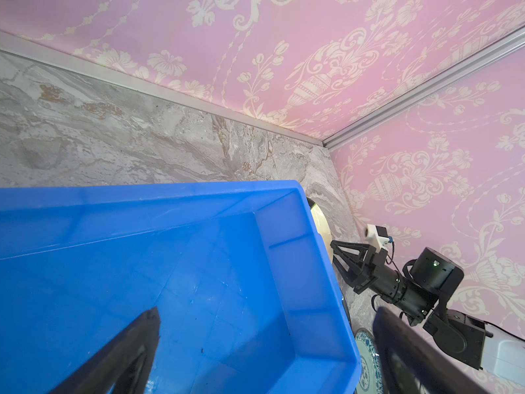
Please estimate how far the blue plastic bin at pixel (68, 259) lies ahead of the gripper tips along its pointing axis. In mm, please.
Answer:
77 millimetres
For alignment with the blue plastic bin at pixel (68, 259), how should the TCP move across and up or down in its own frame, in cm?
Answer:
Left by 16.2 centimetres; down by 3.9 centimetres
